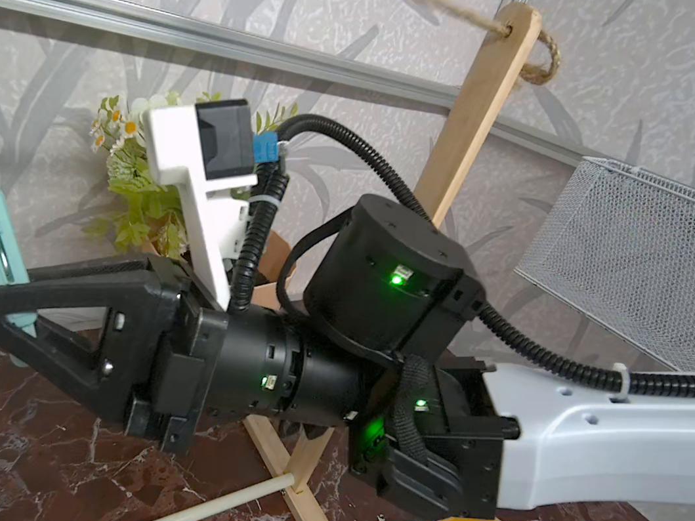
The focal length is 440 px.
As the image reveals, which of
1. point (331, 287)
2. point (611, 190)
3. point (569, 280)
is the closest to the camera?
point (331, 287)

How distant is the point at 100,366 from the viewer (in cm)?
17.8

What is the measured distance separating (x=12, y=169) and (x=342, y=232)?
457mm

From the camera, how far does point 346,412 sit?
0.803 ft

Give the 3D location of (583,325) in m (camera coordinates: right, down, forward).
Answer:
(0.377, 0.107, 0.855)

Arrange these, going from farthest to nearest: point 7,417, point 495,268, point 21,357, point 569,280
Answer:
point 495,268, point 569,280, point 7,417, point 21,357

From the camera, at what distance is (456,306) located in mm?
224

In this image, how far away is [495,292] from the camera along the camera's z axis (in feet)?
3.107

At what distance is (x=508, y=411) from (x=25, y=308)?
9.48 inches

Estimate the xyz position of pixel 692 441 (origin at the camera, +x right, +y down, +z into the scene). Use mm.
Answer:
(158, 83, 251)

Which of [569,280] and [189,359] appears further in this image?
[569,280]

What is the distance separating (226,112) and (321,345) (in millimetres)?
119

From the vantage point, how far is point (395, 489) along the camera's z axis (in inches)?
9.11

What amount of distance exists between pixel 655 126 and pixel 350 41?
0.458m

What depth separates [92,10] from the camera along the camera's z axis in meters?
0.423

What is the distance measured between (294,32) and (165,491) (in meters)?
0.580

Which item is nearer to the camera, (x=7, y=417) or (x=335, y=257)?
(x=335, y=257)

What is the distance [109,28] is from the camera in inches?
17.12

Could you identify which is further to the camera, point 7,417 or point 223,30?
point 223,30

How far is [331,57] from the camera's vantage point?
0.684 m

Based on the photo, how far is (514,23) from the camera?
309mm

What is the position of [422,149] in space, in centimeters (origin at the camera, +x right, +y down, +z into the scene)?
(13.3, -20.1, 95.8)

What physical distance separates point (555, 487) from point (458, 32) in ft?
2.543
